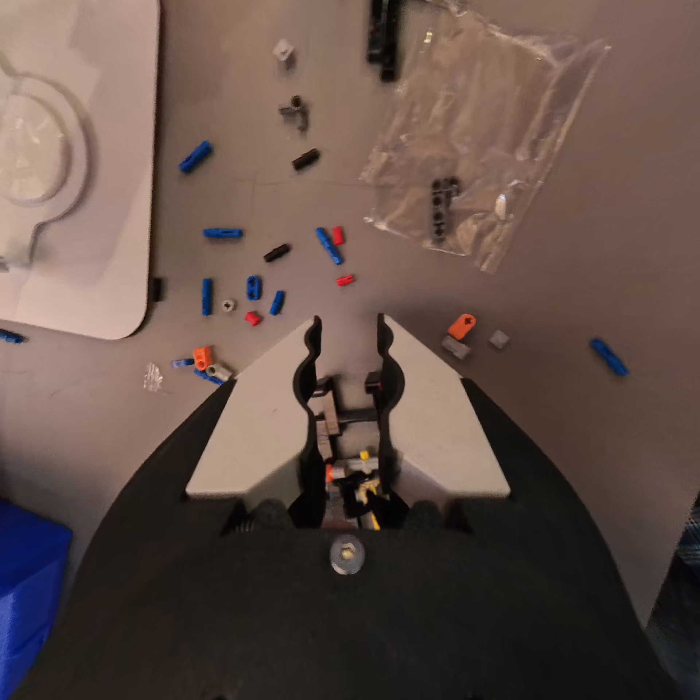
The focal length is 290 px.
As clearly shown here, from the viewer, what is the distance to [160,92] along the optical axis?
180 mm

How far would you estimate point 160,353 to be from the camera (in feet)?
0.679

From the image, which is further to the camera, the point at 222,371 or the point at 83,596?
the point at 222,371

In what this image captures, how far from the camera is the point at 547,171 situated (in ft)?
0.509

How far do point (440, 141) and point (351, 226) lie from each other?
0.065 meters

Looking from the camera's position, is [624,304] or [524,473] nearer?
[524,473]

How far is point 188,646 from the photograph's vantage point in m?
0.040

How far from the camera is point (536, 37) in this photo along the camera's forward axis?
0.485ft

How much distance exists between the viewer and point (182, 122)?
18.1 centimetres

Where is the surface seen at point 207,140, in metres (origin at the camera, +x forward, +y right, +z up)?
(0.180, -0.087, 0.128)

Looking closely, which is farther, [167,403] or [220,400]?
[167,403]

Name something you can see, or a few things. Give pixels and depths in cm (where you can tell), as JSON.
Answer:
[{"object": "half-built lego model", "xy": [346, 447], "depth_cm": 19.7}, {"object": "dark grey beam", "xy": [441, 204], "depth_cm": 16.0}, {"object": "clear plastic bag", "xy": [477, 128]}]

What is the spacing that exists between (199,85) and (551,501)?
25.9cm

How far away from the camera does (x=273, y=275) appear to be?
7.37 inches

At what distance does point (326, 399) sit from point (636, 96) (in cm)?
22.6

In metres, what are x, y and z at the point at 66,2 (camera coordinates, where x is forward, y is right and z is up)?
(0.177, -0.171, 0.209)

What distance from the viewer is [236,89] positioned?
17.4cm

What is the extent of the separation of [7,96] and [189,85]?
0.377 feet
